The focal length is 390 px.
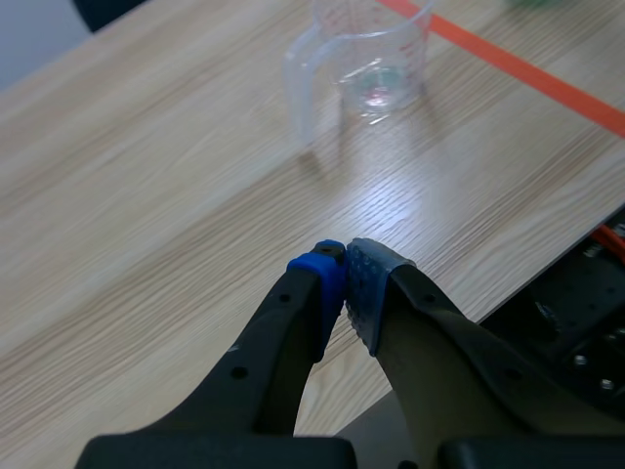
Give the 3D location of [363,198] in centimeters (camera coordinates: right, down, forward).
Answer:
(3.8, -3.4, 30.0)

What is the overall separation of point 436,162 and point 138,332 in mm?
265

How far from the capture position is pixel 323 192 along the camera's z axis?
0.31 meters

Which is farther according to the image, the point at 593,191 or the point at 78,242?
the point at 78,242

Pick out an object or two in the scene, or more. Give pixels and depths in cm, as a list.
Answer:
- empty cup [371, 60]: 28.0 cm

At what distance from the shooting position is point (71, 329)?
0.31 meters

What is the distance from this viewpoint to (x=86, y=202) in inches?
14.66

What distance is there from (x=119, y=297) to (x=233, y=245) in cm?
10.3

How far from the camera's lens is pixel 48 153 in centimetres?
42.3

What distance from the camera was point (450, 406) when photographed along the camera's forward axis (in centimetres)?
7.5

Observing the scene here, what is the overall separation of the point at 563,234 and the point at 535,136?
86mm

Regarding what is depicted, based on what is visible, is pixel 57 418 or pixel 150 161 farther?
pixel 150 161

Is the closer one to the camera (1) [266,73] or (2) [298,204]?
(2) [298,204]

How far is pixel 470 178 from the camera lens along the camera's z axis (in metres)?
0.29

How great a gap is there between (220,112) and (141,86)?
130 millimetres

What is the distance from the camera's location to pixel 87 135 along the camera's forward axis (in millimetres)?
422

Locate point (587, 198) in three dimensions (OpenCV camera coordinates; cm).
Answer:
(18.6, -3.0, 25.9)

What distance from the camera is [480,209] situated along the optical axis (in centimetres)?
27.4
